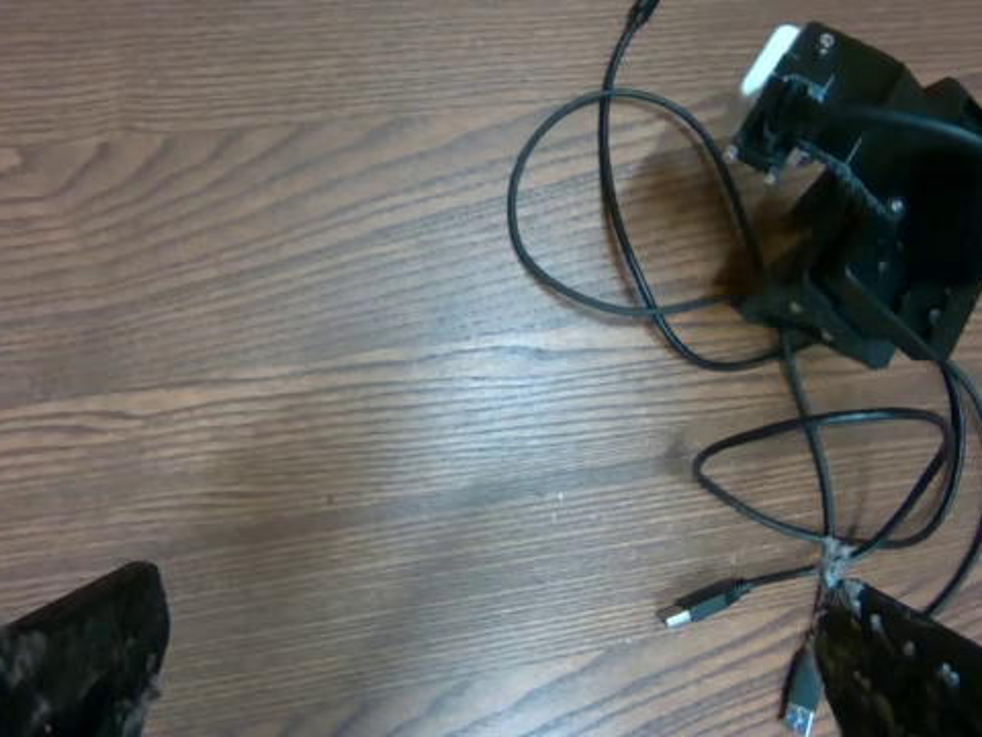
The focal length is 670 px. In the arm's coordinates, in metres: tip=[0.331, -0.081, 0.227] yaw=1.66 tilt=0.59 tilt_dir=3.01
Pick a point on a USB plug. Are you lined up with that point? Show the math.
USB plug: pixel (706, 602)
Going straight down, the gripper lands at: (428, 493)
Offset right in the picture: about 0.143 m
Offset up in the picture: about -0.054 m
Picture right, in the arm's axes = (cos(yaw), sin(yaw)) = (cos(1.66), sin(1.66)) = (-0.089, 0.996)
Picture up, in the arm's axes = (-sin(yaw), cos(yaw)) = (-0.996, -0.089)
Move = offset right * picture right + offset up * picture up = 0.143 * (-0.089, 0.996) + (-0.054) * (-0.996, -0.089) = (0.041, 0.147) m
New position = tip + move = (0.331, -0.081) + (0.041, 0.147) = (0.372, 0.066) m
Distance to move = sqrt(0.041^2 + 0.147^2) = 0.153 m
Lined up (within 0.02 m)? 0.153 >= 0.02, so no
